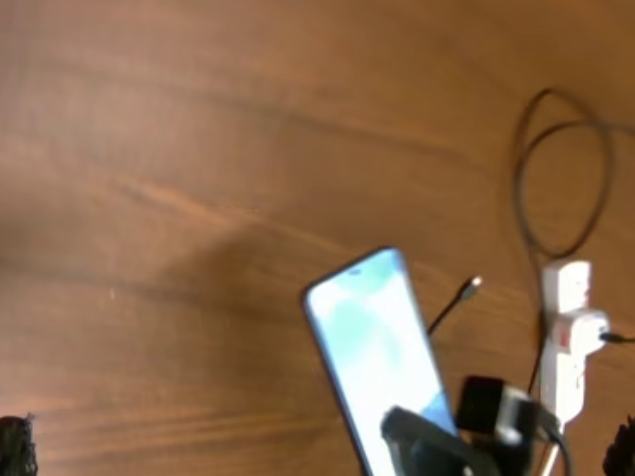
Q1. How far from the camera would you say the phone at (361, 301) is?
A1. It's 327mm away.

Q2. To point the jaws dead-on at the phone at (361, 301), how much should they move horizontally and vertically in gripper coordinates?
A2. Go 30mm right and 98mm down.

